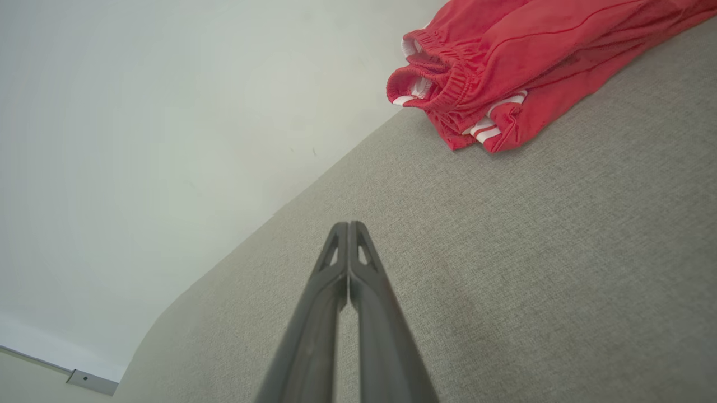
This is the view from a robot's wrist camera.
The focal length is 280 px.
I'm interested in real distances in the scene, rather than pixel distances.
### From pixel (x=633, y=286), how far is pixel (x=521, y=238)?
about 6.1 centimeters

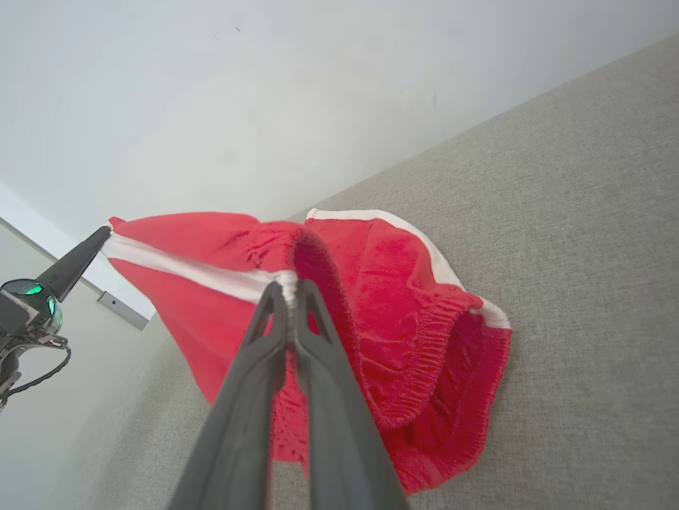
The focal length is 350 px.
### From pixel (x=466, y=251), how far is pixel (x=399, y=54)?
about 35.8 centimeters

